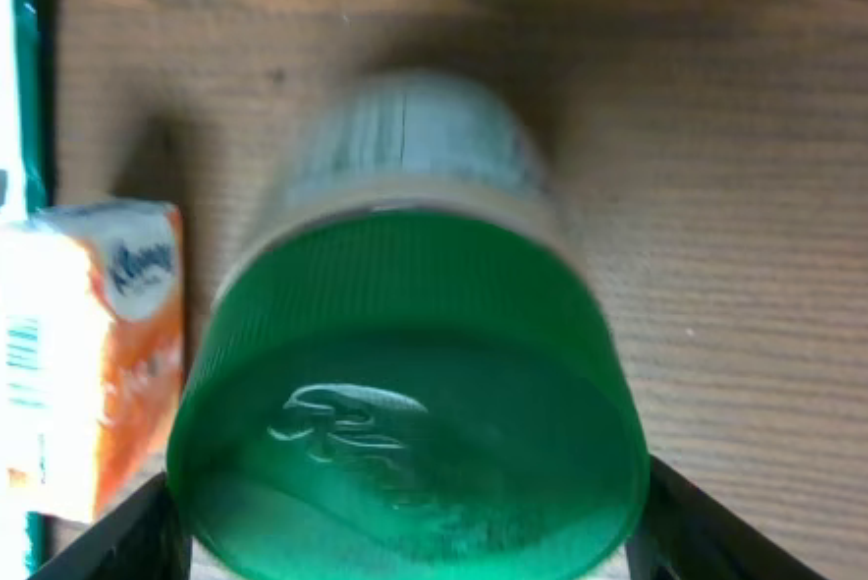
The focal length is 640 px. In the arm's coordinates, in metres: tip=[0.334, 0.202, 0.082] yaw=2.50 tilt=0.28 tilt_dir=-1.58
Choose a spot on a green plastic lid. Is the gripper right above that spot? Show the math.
Green plastic lid: at (409, 431)
Going straight down, the gripper lands at: (391, 522)
Gap right in the image: about 0.004 m
Gap up in the image: about 0.018 m
Image right, in the arm's axes = (cos(yaw), sin(yaw)) = (cos(2.50), sin(2.50)) = (-0.801, 0.598)
Image up, in the arm's axes = (-sin(yaw), cos(yaw)) = (-0.598, -0.801)
Move = gap right * image right + gap up * image up = 0.004 * (-0.801, 0.598) + 0.018 * (-0.598, -0.801) = (-0.014, -0.012) m
Goal = tip + move = (0.334, 0.202) + (-0.014, -0.012) = (0.320, 0.190) m
Distance to move = sqrt((-0.014)^2 + (-0.012)^2) = 0.018 m
Lined up (within 0.02 m)? 0.018 < 0.02, so yes
